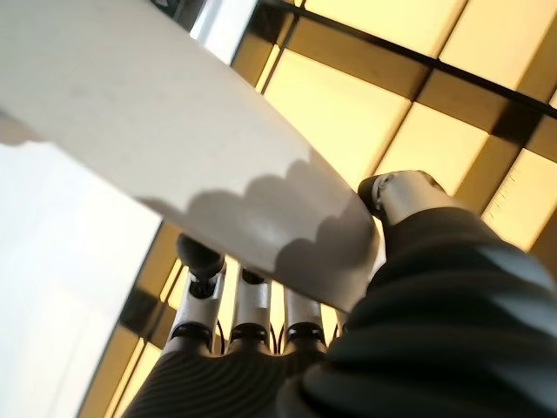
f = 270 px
Tell me if the spot at (300, 69) is nearer to the camera than 50 cm. Answer: Yes
In this photo, does the spot at (331, 77) lie less than 60 cm from the point the shot was taken from? Answer: Yes
Can you estimate how far the spot at (335, 136) is from the spot at (300, 69) (cm)? Answer: 11.5 cm
Is the spot at (431, 48) more than 30 cm from where the picture was taken? Answer: Yes
What depth does the camera see the spot at (352, 169) at (cm)? Answer: 41.4 cm
Distance of the spot at (299, 68) from the lens (cm)? Answer: 41.0 cm
Give the 3D distance separating the spot at (352, 169) and the spot at (431, 48). Report lengths in cm. Answer: 19.4 cm
